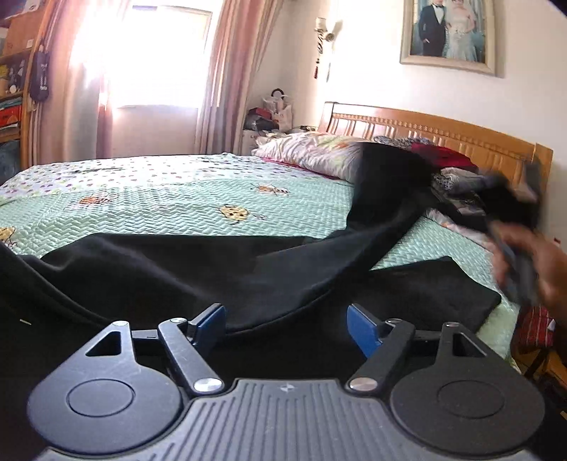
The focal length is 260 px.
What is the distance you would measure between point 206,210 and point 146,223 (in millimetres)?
169

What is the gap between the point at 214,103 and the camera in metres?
2.248

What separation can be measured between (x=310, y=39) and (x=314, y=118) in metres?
0.933

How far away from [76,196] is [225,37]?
2.303 m

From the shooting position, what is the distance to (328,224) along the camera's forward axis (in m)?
0.675

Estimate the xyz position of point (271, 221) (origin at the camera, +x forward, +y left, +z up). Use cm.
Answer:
(63.1, 3.6, 5.5)

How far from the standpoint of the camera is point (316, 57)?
212.5cm

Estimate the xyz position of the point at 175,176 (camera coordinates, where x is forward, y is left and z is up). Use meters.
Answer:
(0.980, 0.448, 0.279)

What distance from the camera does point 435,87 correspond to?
132.2 centimetres

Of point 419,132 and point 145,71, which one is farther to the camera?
point 145,71

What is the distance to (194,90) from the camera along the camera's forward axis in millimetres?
2159

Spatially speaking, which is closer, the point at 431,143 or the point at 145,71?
the point at 431,143

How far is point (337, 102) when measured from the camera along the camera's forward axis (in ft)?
6.487

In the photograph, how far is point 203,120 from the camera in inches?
89.62

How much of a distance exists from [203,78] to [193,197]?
209.0cm

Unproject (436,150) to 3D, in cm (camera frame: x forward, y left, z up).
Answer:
(100.9, -68.3, 42.9)

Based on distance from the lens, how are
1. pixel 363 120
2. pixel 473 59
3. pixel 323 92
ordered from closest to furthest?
pixel 473 59 → pixel 363 120 → pixel 323 92

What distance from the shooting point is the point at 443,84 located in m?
1.271

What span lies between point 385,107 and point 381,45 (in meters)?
0.615

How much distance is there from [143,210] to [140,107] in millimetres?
1977

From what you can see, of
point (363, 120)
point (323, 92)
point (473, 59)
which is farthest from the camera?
point (323, 92)

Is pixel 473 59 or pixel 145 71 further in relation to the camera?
pixel 145 71

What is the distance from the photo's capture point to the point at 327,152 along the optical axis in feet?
4.600
